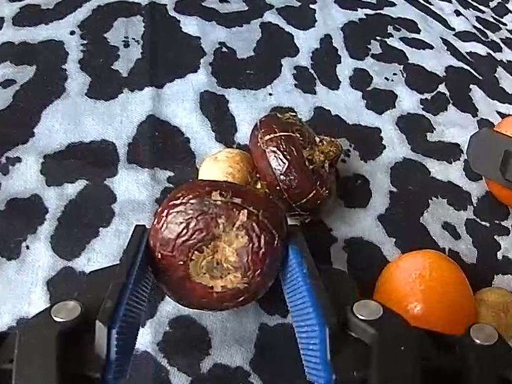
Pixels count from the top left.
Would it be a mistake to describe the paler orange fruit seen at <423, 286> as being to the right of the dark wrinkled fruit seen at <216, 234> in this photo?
No
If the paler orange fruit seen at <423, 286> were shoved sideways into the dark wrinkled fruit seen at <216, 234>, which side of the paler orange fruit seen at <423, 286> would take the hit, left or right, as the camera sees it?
Left
